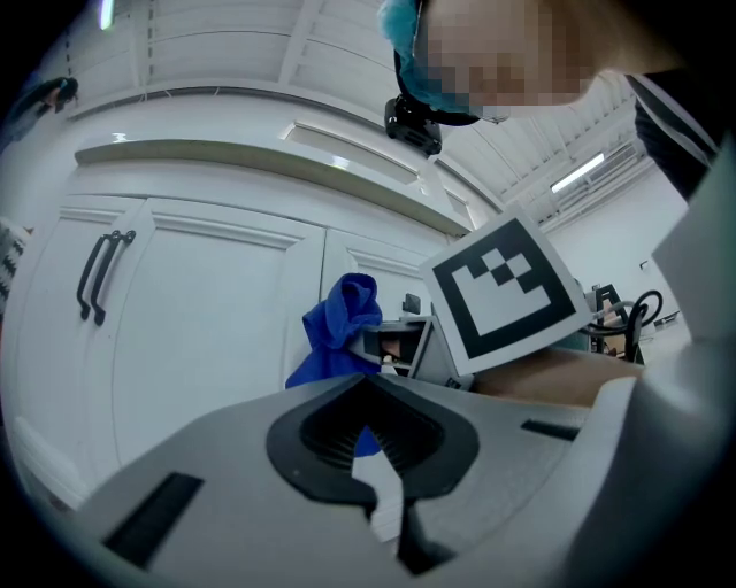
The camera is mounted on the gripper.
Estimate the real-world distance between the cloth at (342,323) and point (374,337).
0.031 metres.
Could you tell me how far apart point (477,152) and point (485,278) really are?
3.199 metres.
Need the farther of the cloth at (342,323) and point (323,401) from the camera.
The cloth at (342,323).
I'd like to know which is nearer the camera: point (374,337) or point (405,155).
Point (374,337).
